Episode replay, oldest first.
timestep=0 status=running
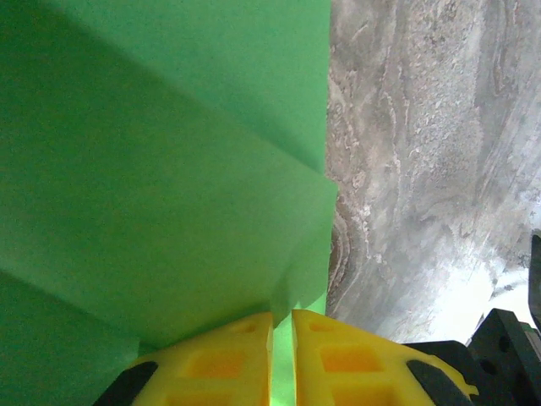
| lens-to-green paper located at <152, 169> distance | 2.1 in. |
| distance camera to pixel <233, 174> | 2.5 in. |
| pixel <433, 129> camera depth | 4.9 in. |
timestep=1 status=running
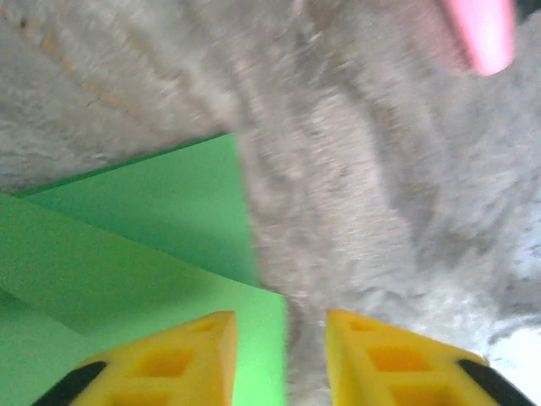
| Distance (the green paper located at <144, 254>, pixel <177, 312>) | 1.0 in. |
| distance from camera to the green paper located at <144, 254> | 3.8 in. |
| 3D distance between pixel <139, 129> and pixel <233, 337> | 2.5 in. |
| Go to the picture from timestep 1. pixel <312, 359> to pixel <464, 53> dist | 8.9 in. |
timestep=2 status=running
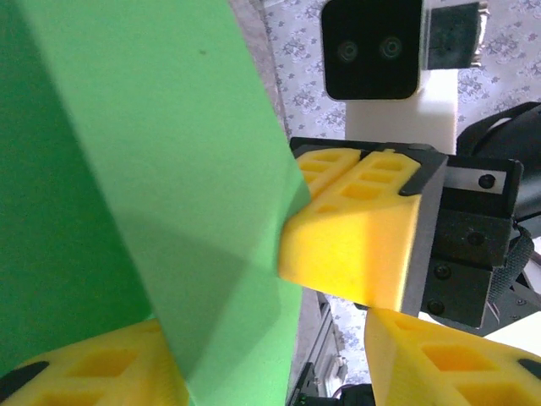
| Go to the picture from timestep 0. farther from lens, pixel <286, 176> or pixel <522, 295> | Pixel <522, 295>. |
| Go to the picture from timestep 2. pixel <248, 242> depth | 2.9 in. |
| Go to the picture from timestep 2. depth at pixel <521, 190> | 7.1 in. |
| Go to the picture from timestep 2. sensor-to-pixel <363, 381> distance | 30.6 in. |
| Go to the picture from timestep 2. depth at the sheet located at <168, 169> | 2.1 in. |
